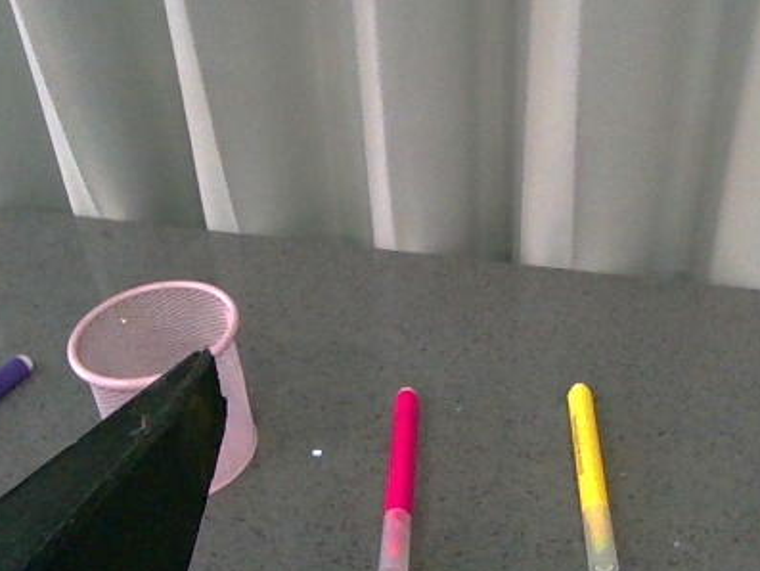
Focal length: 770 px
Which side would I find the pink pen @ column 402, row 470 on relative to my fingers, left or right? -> Left, as far as I can tell.
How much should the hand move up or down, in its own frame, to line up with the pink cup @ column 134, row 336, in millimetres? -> Go 217 millimetres down.
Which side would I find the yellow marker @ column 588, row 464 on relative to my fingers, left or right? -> Right, as far as I can tell.
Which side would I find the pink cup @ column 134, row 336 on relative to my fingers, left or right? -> Left, as far as I can tell.
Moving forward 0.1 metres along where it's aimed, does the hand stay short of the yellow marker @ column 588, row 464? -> yes
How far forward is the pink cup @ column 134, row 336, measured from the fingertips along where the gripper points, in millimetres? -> 268 millimetres along the approach axis.
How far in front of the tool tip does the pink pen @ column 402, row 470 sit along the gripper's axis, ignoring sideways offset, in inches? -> About 9.2 inches.
